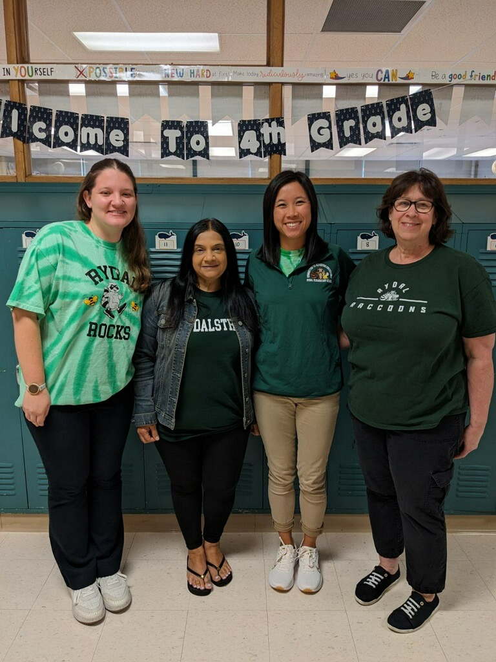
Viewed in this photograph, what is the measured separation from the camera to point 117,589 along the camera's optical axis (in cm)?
185

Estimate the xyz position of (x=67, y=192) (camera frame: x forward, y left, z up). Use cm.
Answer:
(210, 84, 64)

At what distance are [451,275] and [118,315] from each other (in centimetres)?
119

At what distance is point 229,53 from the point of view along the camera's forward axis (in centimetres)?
424

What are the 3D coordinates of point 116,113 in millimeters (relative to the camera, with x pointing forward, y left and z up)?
(2299, 671, 1110)

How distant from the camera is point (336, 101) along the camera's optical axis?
2322mm

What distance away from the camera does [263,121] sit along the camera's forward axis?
86.7 inches

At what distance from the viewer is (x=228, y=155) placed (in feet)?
7.72

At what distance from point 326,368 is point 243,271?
24.3 inches

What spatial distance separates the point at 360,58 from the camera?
459cm

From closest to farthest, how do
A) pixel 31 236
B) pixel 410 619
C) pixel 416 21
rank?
pixel 410 619 → pixel 31 236 → pixel 416 21

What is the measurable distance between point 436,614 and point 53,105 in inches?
115

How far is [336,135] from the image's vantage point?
2.43m

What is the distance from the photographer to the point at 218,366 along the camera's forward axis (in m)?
1.77

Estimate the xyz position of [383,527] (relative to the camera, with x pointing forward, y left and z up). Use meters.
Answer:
(1.85, -0.56, -0.81)

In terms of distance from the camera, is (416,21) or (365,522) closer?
(365,522)

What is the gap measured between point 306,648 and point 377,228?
1713mm

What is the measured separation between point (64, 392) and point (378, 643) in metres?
1.48

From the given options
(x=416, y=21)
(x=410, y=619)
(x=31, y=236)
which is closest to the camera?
(x=410, y=619)

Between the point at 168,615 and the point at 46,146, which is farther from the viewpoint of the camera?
the point at 46,146

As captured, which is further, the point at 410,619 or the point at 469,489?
the point at 469,489

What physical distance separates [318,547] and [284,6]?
2.66 meters

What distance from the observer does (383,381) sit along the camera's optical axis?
1.60m
